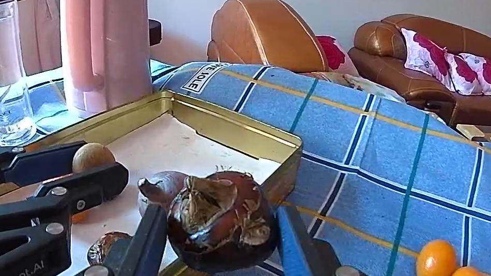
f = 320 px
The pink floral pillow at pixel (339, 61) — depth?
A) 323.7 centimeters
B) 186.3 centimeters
B)
